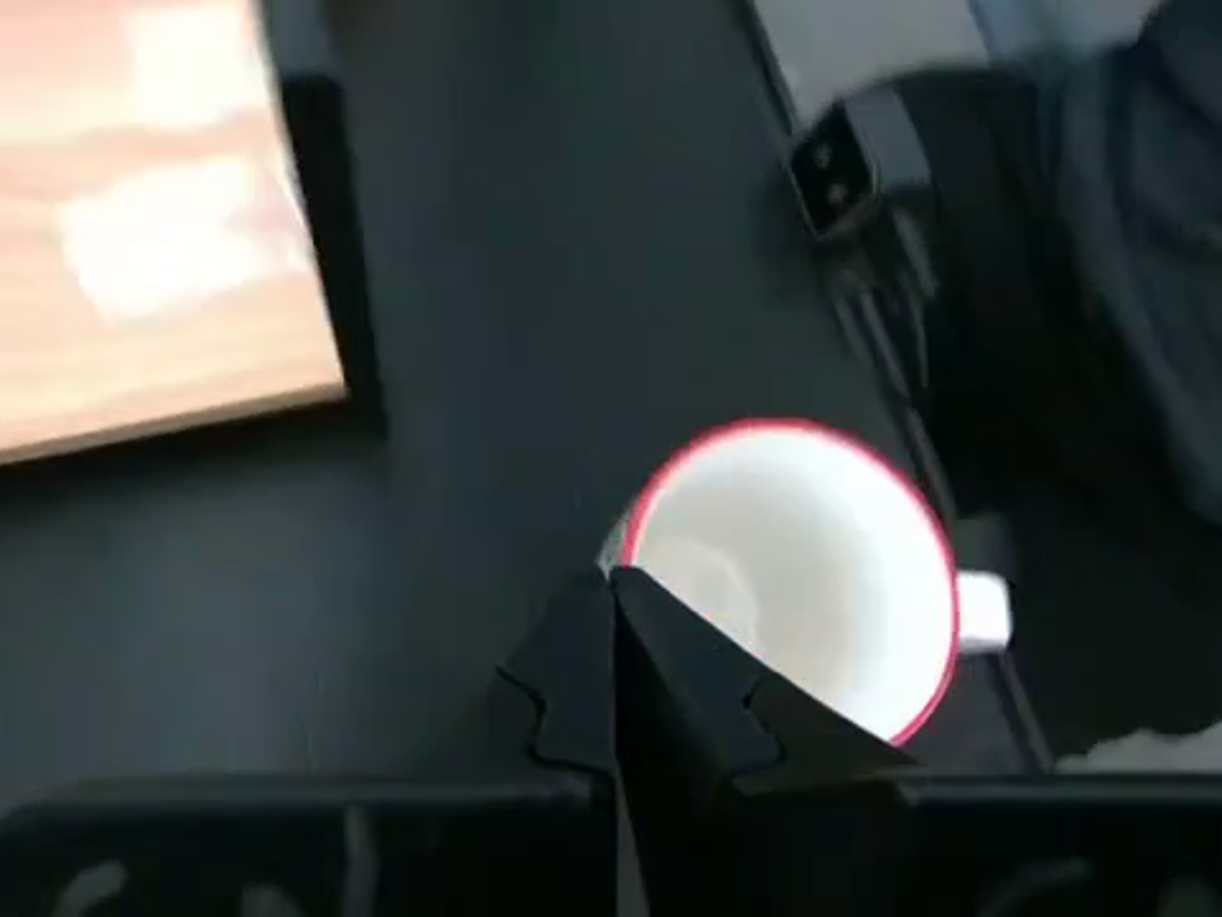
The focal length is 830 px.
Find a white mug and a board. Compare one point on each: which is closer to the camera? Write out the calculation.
White mug: at (777, 526), depth ≈ 22.6 cm
Board: at (14, 266), depth ≈ 25.2 cm
Compare the depths: 22.6 < 25.2
Closer: white mug
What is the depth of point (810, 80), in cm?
39.4
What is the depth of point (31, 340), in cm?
24.7
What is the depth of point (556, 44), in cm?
36.9
